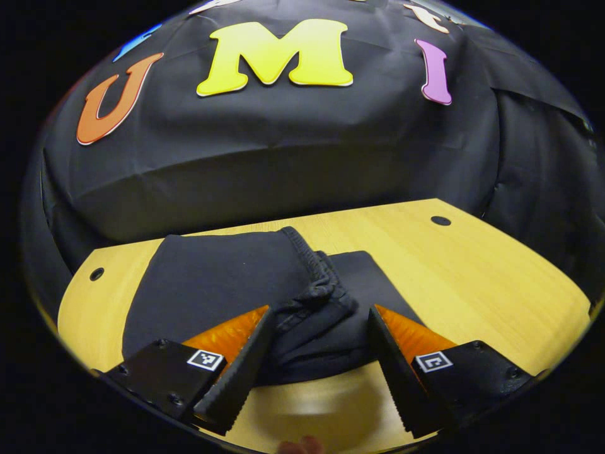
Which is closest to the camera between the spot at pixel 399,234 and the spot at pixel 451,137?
the spot at pixel 399,234

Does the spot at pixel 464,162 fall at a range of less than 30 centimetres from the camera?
no

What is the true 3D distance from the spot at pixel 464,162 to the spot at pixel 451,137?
around 12.4 centimetres

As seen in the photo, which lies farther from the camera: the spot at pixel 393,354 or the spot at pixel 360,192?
the spot at pixel 360,192

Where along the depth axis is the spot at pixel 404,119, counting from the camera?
around 39.6 centimetres

